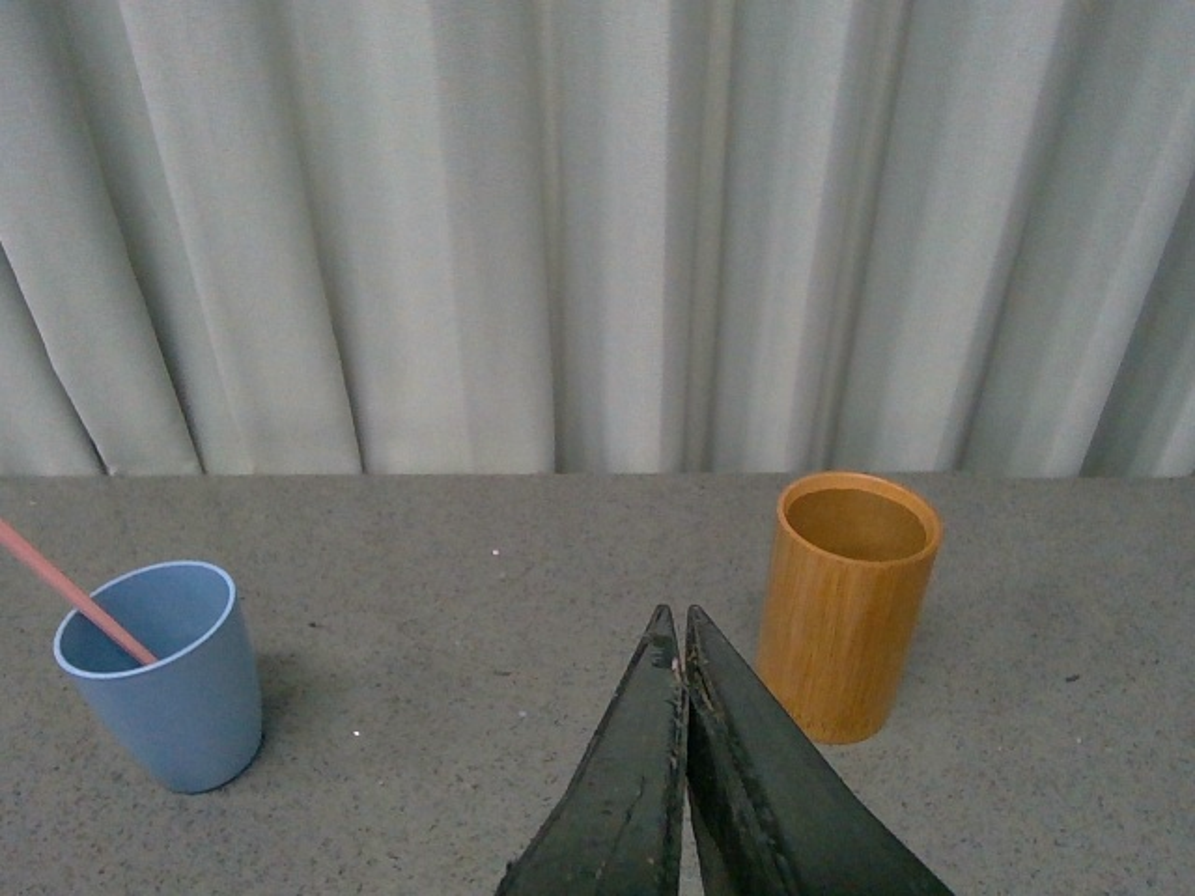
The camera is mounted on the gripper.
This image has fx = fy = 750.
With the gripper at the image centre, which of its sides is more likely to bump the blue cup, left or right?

Left

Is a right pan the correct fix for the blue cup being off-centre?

No

